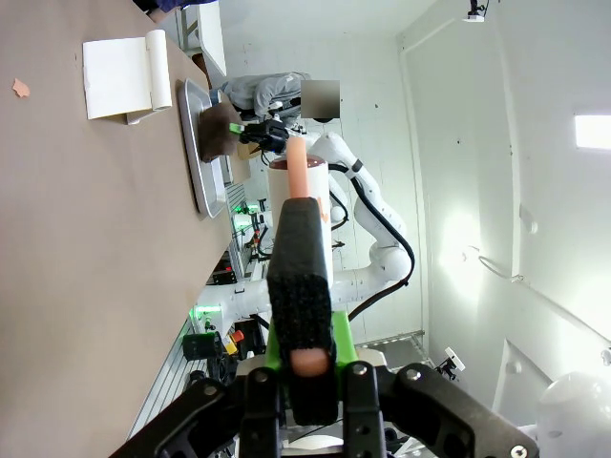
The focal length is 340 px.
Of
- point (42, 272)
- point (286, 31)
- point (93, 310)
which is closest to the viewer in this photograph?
point (42, 272)

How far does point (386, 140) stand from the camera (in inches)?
154.94

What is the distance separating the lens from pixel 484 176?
2.723 m

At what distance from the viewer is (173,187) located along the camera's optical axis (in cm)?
64.9

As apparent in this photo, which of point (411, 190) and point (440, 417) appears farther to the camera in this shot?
point (411, 190)

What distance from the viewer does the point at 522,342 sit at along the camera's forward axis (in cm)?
248.0

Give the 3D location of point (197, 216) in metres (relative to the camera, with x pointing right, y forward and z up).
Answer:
(-0.282, 0.812, 0.076)

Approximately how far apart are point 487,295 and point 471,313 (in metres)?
0.415

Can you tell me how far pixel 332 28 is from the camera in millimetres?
3354

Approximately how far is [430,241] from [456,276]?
0.681 m

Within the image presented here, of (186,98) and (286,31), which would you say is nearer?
(186,98)

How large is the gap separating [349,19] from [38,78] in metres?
3.773

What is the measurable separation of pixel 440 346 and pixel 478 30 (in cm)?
371.1

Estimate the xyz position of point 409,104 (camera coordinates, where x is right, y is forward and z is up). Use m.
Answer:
(1.170, 3.817, 1.721)

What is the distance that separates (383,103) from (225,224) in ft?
10.895

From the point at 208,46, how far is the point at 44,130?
126.2 cm

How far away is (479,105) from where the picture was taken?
2531 mm

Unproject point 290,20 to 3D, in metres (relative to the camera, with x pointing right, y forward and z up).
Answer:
(-0.230, 3.148, 2.427)

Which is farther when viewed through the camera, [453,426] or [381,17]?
[381,17]

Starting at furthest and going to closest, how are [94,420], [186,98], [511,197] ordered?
1. [511,197]
2. [186,98]
3. [94,420]

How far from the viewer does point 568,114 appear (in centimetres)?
162.5

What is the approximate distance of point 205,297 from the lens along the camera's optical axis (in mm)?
1093

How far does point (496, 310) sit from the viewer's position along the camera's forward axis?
2846 mm
